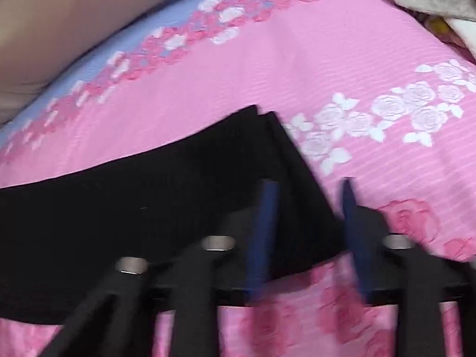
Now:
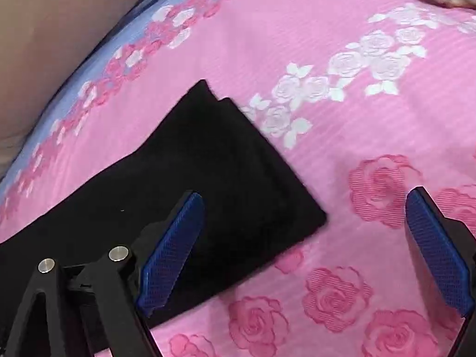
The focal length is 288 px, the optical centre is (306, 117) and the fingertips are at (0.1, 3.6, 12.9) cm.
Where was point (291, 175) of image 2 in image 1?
[323, 199]
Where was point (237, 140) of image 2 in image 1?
[283, 156]
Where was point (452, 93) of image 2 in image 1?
out of view
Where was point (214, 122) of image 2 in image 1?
[267, 137]
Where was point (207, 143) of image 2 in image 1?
[254, 151]
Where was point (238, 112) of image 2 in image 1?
[281, 128]
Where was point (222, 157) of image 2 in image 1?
[268, 168]
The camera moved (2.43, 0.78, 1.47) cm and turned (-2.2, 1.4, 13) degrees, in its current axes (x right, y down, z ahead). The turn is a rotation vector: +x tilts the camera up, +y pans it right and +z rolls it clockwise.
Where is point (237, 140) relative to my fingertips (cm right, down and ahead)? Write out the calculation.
Match in image 1: (283, 156)
Lens distortion: small
Corrected for the turn = (283, 156) rotated by (2.2, -1.4, -13) degrees = (284, 150)
Parallax in x = 284 − 237 = 47 px
Pixels from centre = 284 − 306 = -22 px
Depth = (focal length × move right − pixels from centre × move ahead) / parallax = (288 × 2.43 − (-22) × 1.47) / 47 = (699.84 − (-32.34)) / 47 = 732.18 / 47 = 15.6 cm
Right of the camera = (x − centre x) × depth / focal length = (237 − 306) × 15.6 / 288 = -3.7 cm
Down from the camera = (y − centre y) × depth / focal length = (140 − 117) × 15.6 / 288 = 1.2 cm
Offset = (right, down, depth) − fingertips = (-3.7, 1.2, 15.6) − (0.1, 3.6, 12.9) = (-3.8, -2.4, 2.7) cm
Between the fingers? no
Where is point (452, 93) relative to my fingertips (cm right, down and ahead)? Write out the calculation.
Match in image 1: out of view, so can't triangulate
Depth ≈ 14.6 cm
Right of the camera ≈ 8.1 cm
Down from the camera ≈ -1.3 cm
Offset = (right, down, depth) − fingertips = (8.1, -1.3, 14.6) − (0.1, 3.6, 12.9) = (8.0, -4.9, 1.7) cm
Between the fingers? no
